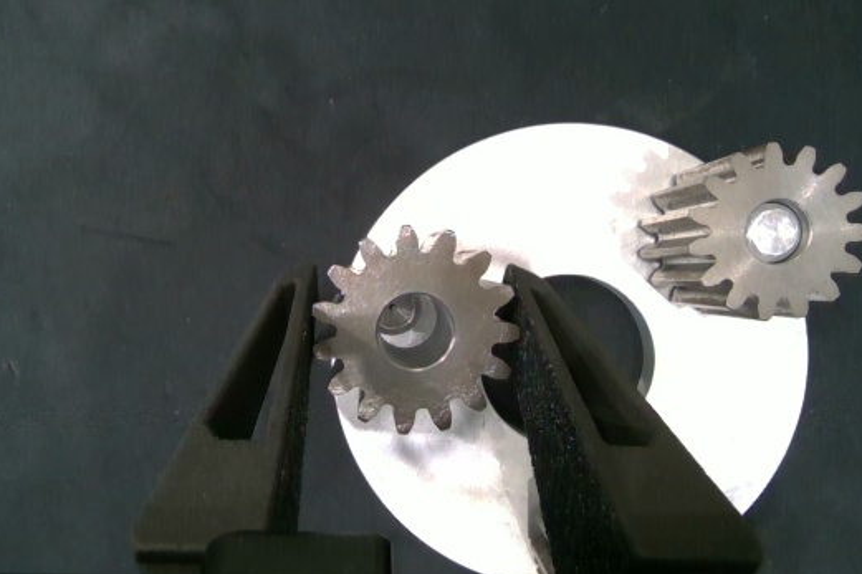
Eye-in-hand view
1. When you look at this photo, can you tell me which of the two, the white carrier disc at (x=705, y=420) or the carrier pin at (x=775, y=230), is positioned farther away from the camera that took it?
The white carrier disc.
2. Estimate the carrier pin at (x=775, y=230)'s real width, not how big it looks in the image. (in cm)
1.3 centimetres.
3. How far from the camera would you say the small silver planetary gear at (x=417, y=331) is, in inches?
4.6 inches.
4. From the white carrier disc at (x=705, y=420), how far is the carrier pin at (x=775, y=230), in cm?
5.8 centimetres.
